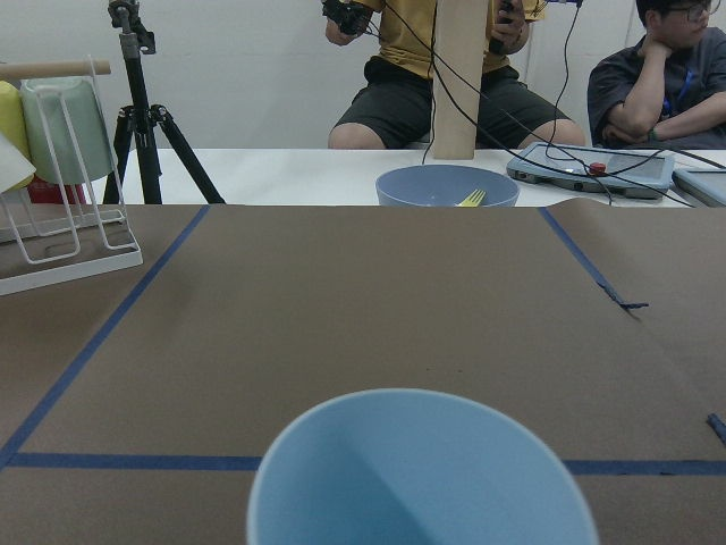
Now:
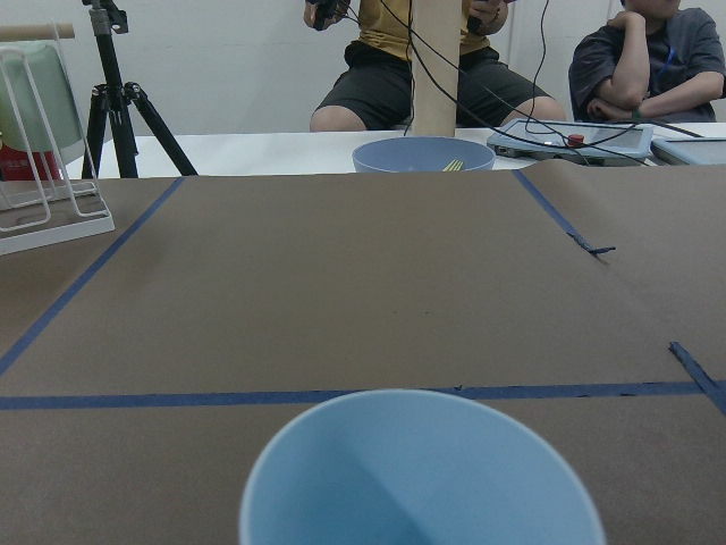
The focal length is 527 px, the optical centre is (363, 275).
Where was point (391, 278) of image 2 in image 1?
[422, 329]
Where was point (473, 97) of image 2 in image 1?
[491, 117]
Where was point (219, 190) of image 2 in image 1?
[245, 221]
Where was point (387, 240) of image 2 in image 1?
[415, 284]
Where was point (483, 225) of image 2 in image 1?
[512, 270]
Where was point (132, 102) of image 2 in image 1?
[157, 124]
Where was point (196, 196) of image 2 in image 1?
[222, 228]
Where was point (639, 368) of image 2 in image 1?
[677, 443]
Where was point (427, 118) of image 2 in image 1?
[446, 139]
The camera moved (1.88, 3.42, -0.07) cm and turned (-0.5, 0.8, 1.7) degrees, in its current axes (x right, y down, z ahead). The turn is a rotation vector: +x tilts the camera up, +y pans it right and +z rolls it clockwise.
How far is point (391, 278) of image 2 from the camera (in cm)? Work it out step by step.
Match in image 1: (422, 329)
Lens distortion: small
Without the rotation = (422, 329) rotated by (0.5, -0.8, -1.7) degrees = (416, 323)
Shift in y = 323 - 278 = 45 px
Pixels from centre = 323 - 275 = 48 px
Depth = (focal length * move down - pixels from centre * move ahead) / shift = (527 * 3.42 - 48 * (-0.07)) / 45 = (1802.34 - (-3.36)) / 45 = 1805.7 / 45 = 40.1 cm
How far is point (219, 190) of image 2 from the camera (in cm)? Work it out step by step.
Match in image 1: (245, 221)
Lens distortion: small
Without the rotation = (245, 221) rotated by (0.5, -0.8, -1.7) degrees = (236, 220)
Shift in y = 220 - 190 = 30 px
Pixels from centre = 220 - 275 = -55 px
Depth = (focal length * move down - pixels from centre * move ahead) / shift = (527 * 3.42 - (-55) * (-0.07)) / 30 = (1802.34 - 3.85) / 30 = 1798.49 / 30 = 59.9 cm
